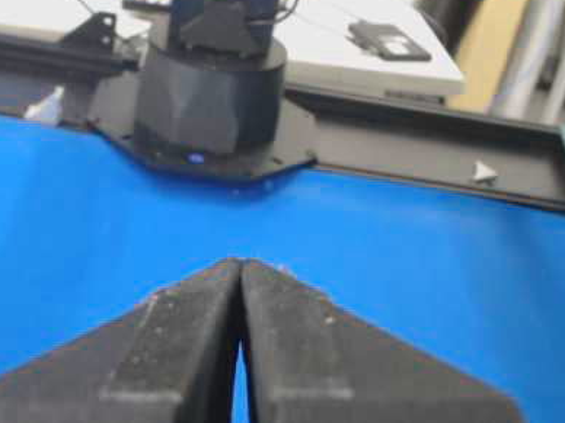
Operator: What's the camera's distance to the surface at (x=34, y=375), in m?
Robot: 0.096 m
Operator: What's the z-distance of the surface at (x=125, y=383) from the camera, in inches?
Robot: 3.8 in
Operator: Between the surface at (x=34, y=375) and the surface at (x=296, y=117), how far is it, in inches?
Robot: 29.9 in
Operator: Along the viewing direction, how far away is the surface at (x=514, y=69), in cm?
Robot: 237.5 cm
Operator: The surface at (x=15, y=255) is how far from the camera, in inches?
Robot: 24.9 in
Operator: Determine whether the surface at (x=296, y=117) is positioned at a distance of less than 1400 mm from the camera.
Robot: yes
